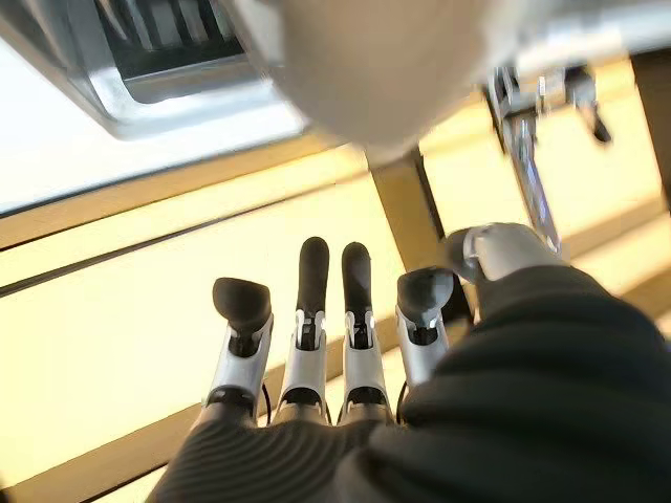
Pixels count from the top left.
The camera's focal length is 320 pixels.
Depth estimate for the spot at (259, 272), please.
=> 41 cm
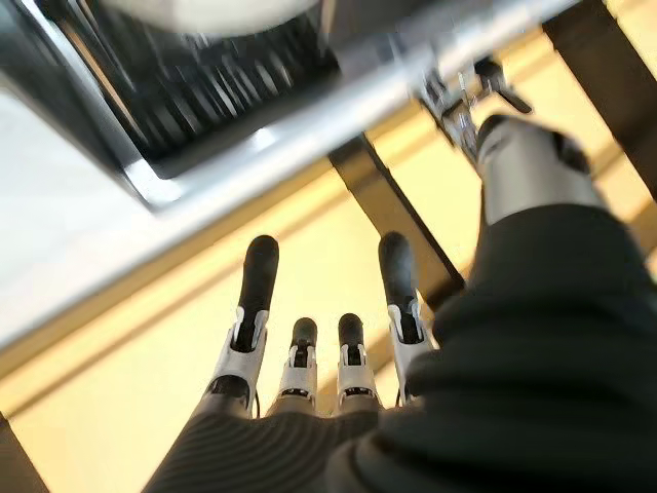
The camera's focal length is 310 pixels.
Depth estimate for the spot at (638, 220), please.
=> 65 cm
